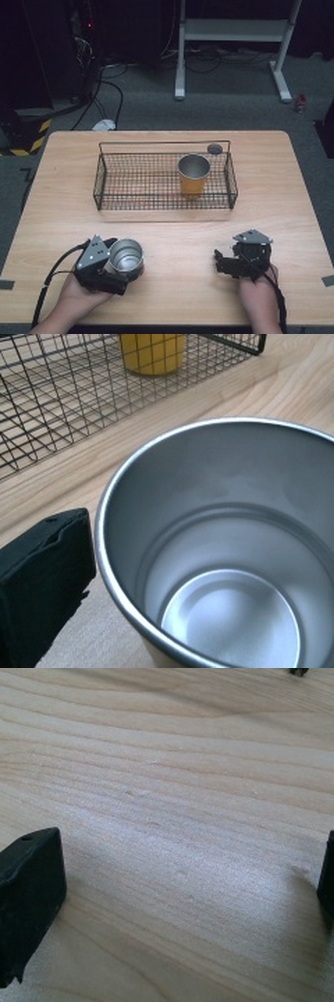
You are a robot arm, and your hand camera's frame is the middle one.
Query: Is the spot at pixel column 320, row 598 nearer to the point the photo was taken from than the spot at pixel column 102, row 387? Format: JSON
Result: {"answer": true}
Query: What is the true 3D distance from the spot at pixel column 303, row 555 to the steel cup seen at column 263, row 549? Measure in centimetres. Format: JSON
Result: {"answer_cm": 1.7}
Query: Let me know the depth of the steel cup seen at column 263, row 549. Measure in centimetres. Format: JSON
Result: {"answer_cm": 12.2}
Query: what is distance of the spot at pixel column 203, row 522 to the camera
Measure in centimetres. Format: JSON
Result: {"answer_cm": 11.8}
Query: The spot at pixel column 102, row 387 is how far from the spot at pixel column 299, row 380? Measure in centimetres. Format: JSON
Result: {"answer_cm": 19.5}
Query: Which is farther out, the spot at pixel column 153, row 413 or the spot at pixel column 303, row 555? Format: JSON
Result: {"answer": "spot at pixel column 153, row 413"}
Query: Kindly provide the distance between the spot at pixel column 320, row 598 and the spot at pixel column 203, row 522. Measure in centimetres. Format: JSON
Result: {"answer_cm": 5.3}
Query: Where along the depth axis is the spot at pixel column 260, row 471, counting from the camera? Measure in centimetres. Format: JSON
Result: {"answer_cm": 10.5}
